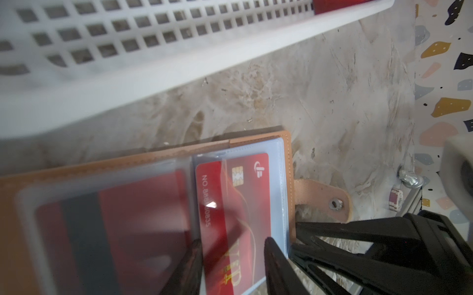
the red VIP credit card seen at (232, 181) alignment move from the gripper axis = left by 0.001 meters, then up by 0.029 meters
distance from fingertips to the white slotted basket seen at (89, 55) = 0.109 meters
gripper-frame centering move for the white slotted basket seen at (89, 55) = left by 0.059 meters, then up by 0.091 meters
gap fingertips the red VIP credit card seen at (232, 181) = 0.035 meters
